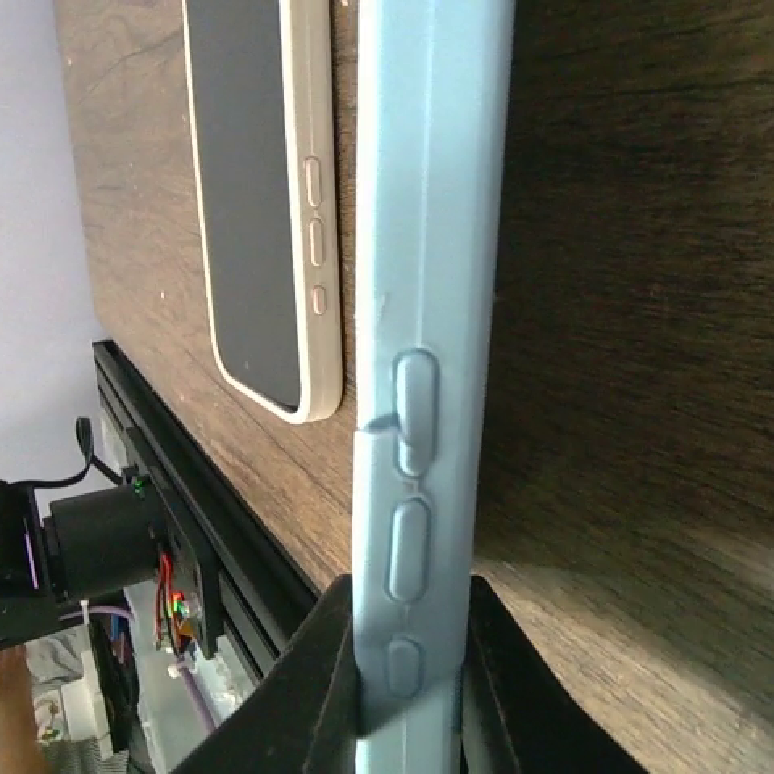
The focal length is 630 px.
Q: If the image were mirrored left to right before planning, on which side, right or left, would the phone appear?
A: right
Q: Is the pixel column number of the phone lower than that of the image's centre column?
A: yes
